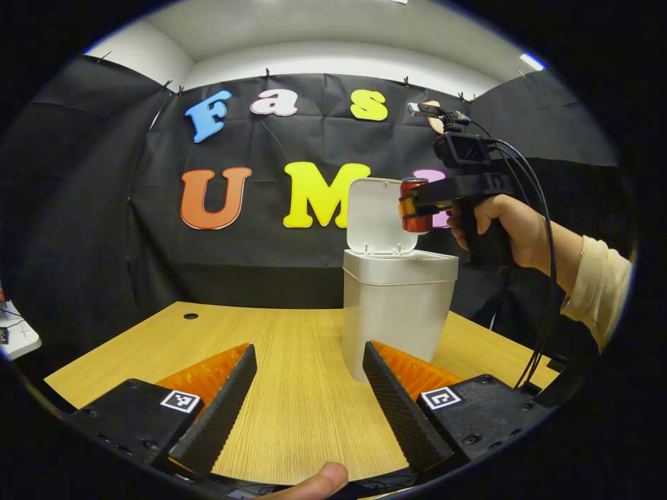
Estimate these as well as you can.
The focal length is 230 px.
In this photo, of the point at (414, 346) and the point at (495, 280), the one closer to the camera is the point at (414, 346).
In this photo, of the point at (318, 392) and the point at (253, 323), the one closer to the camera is the point at (318, 392).
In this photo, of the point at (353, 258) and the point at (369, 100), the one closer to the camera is the point at (353, 258).
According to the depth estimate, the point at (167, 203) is 74.4 centimeters from the camera.
